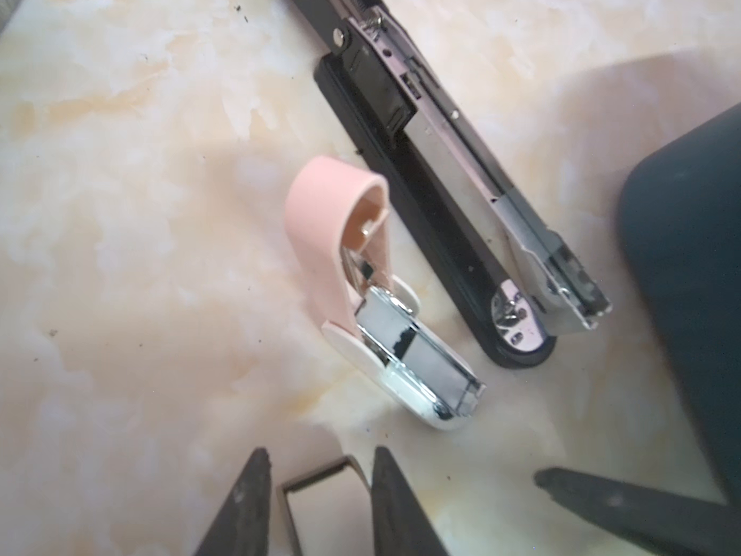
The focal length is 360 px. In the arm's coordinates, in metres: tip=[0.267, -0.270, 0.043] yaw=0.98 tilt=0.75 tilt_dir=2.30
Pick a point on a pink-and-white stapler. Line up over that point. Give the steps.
Pink-and-white stapler: pixel (374, 303)
Spot straight below the gripper: (292, 441)
Offset right in the image: about 0.025 m
Offset up in the image: about 0.044 m
Image right, in the arm's axes = (cos(yaw), sin(yaw)) = (cos(0.98), sin(0.98)) = (0.557, 0.830)
Image up, in the arm's axes = (-sin(yaw), cos(yaw)) = (-0.830, 0.557)
Move = offset right * image right + offset up * image up = 0.025 * (0.557, 0.830) + 0.044 * (-0.830, 0.557) = (-0.023, 0.045) m
Goal = tip + move = (0.267, -0.270) + (-0.023, 0.045) = (0.244, -0.225) m
Distance to move = sqrt((-0.023)^2 + 0.045^2) = 0.051 m
Lined up already (within 0.02 m)? 0.051 >= 0.02, so no
